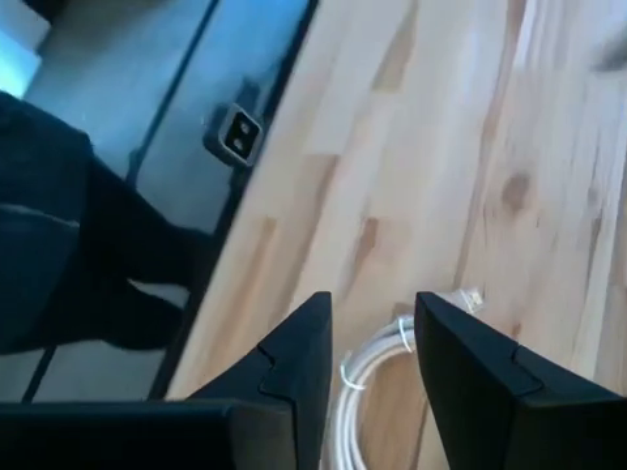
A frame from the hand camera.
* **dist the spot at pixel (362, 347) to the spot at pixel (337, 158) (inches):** 7.0
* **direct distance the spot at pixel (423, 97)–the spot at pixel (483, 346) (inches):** 13.4
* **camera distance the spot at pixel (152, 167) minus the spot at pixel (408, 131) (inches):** 66.2
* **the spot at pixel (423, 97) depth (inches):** 14.7
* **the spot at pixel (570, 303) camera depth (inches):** 10.3
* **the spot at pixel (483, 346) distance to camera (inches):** 2.9
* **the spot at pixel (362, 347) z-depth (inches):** 11.8
